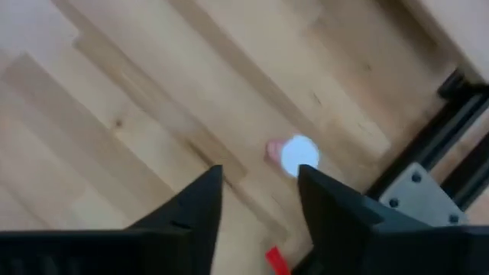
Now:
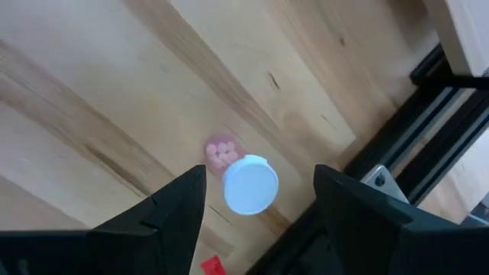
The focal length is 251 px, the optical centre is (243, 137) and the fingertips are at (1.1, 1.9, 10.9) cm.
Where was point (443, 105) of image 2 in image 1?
[474, 111]
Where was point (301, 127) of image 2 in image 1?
[340, 133]
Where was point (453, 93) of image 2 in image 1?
[483, 100]
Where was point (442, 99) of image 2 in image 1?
[472, 106]
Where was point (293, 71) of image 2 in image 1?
[331, 91]
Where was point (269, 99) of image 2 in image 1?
[314, 112]
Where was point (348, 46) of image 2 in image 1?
[374, 70]
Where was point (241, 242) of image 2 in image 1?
[294, 227]
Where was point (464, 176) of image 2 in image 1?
out of view
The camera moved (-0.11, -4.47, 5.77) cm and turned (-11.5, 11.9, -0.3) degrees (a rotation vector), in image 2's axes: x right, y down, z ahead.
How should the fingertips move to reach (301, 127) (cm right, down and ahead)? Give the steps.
Match in image 1: (340, 133)
Lens distortion: small
With the camera's turn undone = (340, 133) rotated by (11.5, -11.9, 0.3) degrees = (285, 84)
Parallax in y = 84 - 127 = -43 px
Pixels from centre = 84 - 137 = -53 px
Depth = (focal length * move down - pixels from centre * move ahead) / parallax = (251 * (-4.47) - (-53) * 5.77) / (-43) = (-1121.97 - (-305.81)) / (-43) = -816.16 / (-43) = 19.0 cm
Right of the camera = (x - centre x) * depth / focal length = (301 - 243) * 19.0 / 251 = 4.4 cm
Down from the camera = (y - centre y) * depth / focal length = (127 - 137) * 19.0 / 251 = -0.8 cm
From the fingertips = (right, down, depth) - fingertips = (4.4, -0.8, 19.0) - (1.1, 1.9, 10.9) = (3.3, -2.7, 8.1) cm
Would the fingertips close on that exact spot? no
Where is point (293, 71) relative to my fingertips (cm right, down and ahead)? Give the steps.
Match in image 1: (331, 91)
Lens distortion: small
With the camera's turn undone = (331, 91) rotated by (11.5, -11.9, 0.3) degrees = (279, 40)
Parallax in y = 40 - 71 = -31 px
Pixels from centre = 40 - 137 = -97 px
Depth = (focal length * move down - pixels from centre * move ahead) / parallax = (251 * (-4.47) - (-97) * 5.77) / (-31) = (-1121.97 - (-559.69)) / (-31) = -562.28 / (-31) = 18.1 cm
Right of the camera = (x - centre x) * depth / focal length = (293 - 243) * 18.1 / 251 = 3.6 cm
Down from the camera = (y - centre y) * depth / focal length = (71 - 137) * 18.1 / 251 = -4.8 cm
From the fingertips = (right, down, depth) - fingertips = (3.6, -4.8, 18.1) - (1.1, 1.9, 10.9) = (2.5, -6.7, 7.2) cm
Would the fingertips close on that exact spot? no
